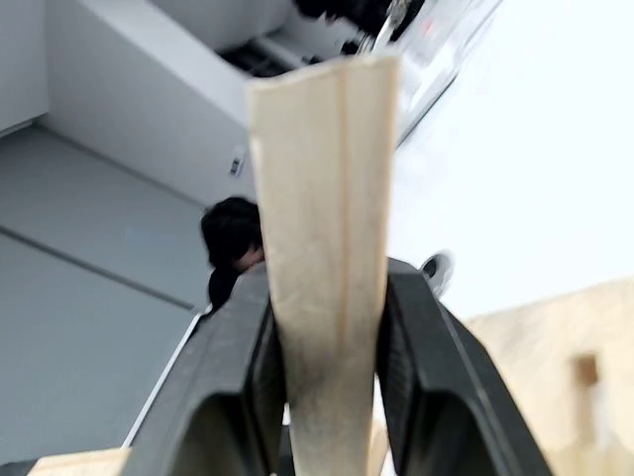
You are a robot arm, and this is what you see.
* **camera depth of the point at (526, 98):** 29.3 centimeters
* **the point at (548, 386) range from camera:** 13.8 centimeters
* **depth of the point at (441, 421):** 5.5 centimeters
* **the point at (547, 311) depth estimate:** 15.4 centimeters
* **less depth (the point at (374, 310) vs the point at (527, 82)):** the point at (374, 310)
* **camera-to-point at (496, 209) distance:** 25.9 centimeters
